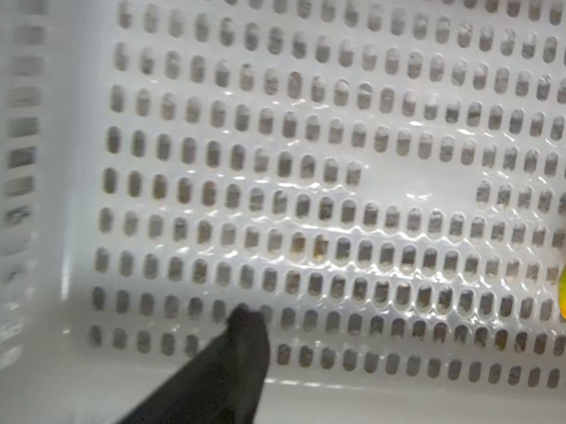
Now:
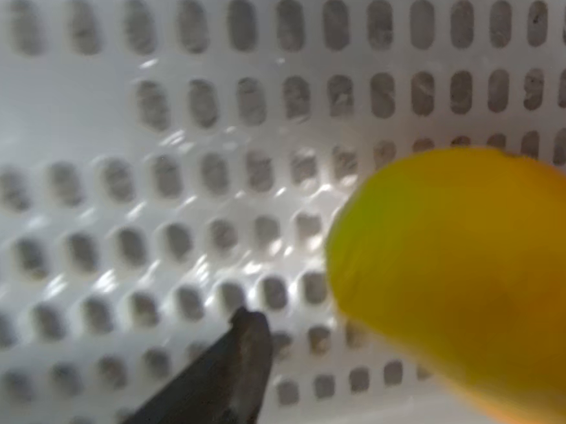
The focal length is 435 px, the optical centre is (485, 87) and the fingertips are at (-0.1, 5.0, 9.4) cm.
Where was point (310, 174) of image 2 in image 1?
[540, 241]
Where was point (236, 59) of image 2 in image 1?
[524, 178]
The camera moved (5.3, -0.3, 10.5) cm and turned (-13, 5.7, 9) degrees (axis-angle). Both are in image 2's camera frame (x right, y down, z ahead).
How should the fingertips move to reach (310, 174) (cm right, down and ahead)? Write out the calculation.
Same point in image 1: (540, 241)
Lens distortion: small
Without the rotation = (540, 241) rotated by (13, -5.7, -9) degrees = (509, 130)
Parallax in x = 509 - 310 = 199 px
Pixels from centre = 509 - 485 = 24 px
Depth = (focal length * move right - pixels from centre * move ahead) / parallax = (435 * 5.3 - 24 * 10.5) / 199 = (2305.5 - 252) / 199 = 2053.5 / 199 = 10.3 cm
Right of the camera ~ -4.2 cm
Down from the camera ~ 1.9 cm
From the fingertips = (right, down, depth) - fingertips = (-4.2, 1.9, 10.3) - (-0.1, 5.0, 9.4) = (-4.1, -3.1, 0.9) cm
Between the fingers? no
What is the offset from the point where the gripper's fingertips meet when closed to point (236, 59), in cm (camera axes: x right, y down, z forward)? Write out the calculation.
Same point in image 1: (524, 178)
Lens distortion: small
Without the rotation = (524, 178) rotated by (13, -5.7, -9) degrees = (486, 74)
Parallax in x = 486 - 236 = 250 px
Pixels from centre = 486 - 485 = 1 px
Depth = (focal length * move right - pixels from centre * move ahead) / parallax = (435 * 5.3 - 1 * 10.5) / 250 = (2305.5 - 10.5) / 250 = 2295 / 250 = 9.2 cm
Right of the camera = (x - centre x) * depth / focal length = (236 - 485) * 9.2 / 435 = -5.3 cm
Down from the camera = (y - centre y) * depth / focal length = (59 - 87) * 9.2 / 435 = -0.6 cm
From the fingertips = (right, down, depth) - fingertips = (-5.3, -0.6, 9.2) - (-0.1, 5.0, 9.4) = (-5.2, -5.6, -0.2) cm
Between the fingers? no
